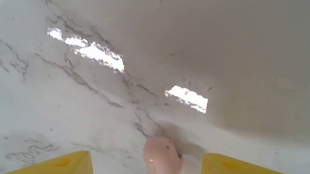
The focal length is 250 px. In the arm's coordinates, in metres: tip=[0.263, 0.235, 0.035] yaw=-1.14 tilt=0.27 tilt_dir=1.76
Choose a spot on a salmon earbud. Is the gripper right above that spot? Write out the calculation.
Salmon earbud: pixel (162, 159)
Spot straight below the gripper: (161, 125)
Gap right in the image ≈ 0.003 m
Gap up in the image ≈ -0.009 m
Image right, in the arm's axes = (cos(yaw), sin(yaw)) = (cos(-1.14), sin(-1.14)) = (0.418, -0.909)
Image up, in the arm's axes = (-sin(yaw), cos(yaw)) = (0.909, 0.418)
Move = gap right × image right + gap up × image up = 0.003 × (0.418, -0.909) + (-0.009) × (0.909, 0.418) = (-0.007, -0.006) m
Goal = tip + move = (0.263, 0.235) + (-0.007, -0.006) = (0.256, 0.229) m
Length of the move = √((-0.007)² + (-0.006)²) = 0.009 m
Lined up (within 0.02 m)? 0.009 < 0.02, so yes
